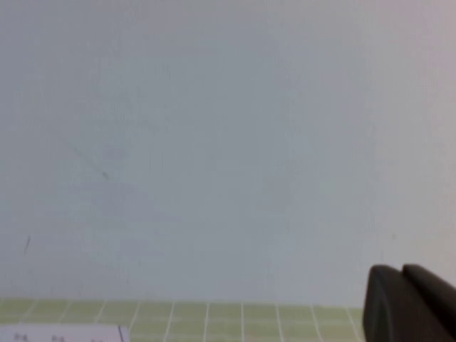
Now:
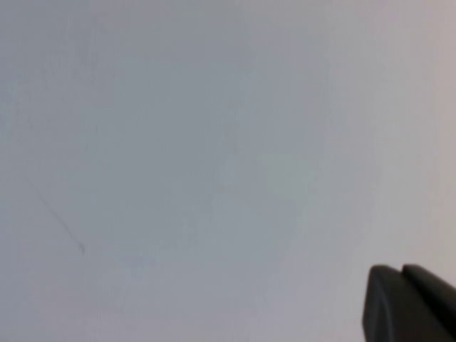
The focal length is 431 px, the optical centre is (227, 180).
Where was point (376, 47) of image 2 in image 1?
out of view
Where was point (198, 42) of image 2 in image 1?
out of view
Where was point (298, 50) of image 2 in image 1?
out of view
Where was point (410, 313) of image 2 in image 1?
on the gripper
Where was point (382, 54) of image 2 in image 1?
out of view
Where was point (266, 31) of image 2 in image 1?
out of view
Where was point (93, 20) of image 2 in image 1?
out of view
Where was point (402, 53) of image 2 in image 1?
out of view
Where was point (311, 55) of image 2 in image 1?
out of view
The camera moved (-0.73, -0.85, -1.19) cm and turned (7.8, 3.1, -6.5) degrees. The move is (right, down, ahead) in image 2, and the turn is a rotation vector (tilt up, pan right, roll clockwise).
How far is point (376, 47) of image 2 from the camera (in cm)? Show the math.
In image 1: out of view, so can't triangulate
Depth ~ 28.5 cm
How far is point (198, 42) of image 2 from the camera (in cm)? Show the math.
In image 1: out of view, so can't triangulate
Depth ~ 27.0 cm
